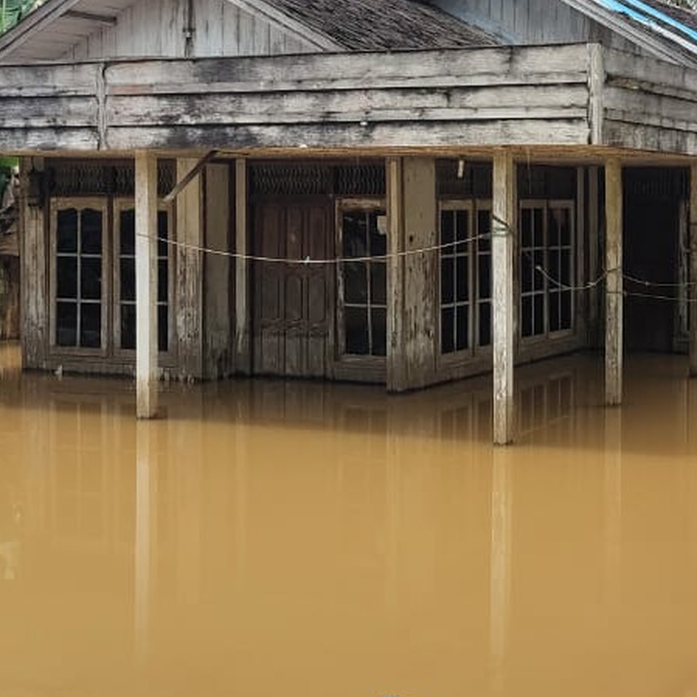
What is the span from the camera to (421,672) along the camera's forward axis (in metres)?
6.27

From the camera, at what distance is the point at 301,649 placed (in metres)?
6.59

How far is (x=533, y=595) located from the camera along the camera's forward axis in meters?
7.43

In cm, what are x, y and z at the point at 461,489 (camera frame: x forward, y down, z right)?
(992, 100, 81)

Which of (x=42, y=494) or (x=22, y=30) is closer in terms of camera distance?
(x=42, y=494)

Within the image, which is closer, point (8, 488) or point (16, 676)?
point (16, 676)

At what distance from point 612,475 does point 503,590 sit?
2975mm

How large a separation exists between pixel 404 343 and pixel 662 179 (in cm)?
519

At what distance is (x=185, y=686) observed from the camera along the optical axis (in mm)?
6119

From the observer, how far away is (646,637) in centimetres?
668

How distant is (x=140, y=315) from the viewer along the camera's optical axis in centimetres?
1235

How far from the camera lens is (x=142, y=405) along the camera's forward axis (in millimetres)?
12595

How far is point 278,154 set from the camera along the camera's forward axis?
14733mm

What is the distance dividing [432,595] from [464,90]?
4416 mm

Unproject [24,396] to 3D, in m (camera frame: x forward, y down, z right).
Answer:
(14.27, 0.47, -3.27)

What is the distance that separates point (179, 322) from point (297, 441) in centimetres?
356

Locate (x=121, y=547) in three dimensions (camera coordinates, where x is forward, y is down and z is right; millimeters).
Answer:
(8563, 1193, -1364)

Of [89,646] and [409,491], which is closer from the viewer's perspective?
[89,646]

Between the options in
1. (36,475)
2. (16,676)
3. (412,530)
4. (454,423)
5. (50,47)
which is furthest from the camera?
(50,47)

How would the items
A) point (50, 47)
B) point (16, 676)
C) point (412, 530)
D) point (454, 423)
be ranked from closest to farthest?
point (16, 676), point (412, 530), point (454, 423), point (50, 47)

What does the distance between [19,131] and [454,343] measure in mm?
5223

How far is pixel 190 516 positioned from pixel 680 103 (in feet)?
17.5

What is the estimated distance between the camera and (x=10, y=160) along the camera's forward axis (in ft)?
55.5
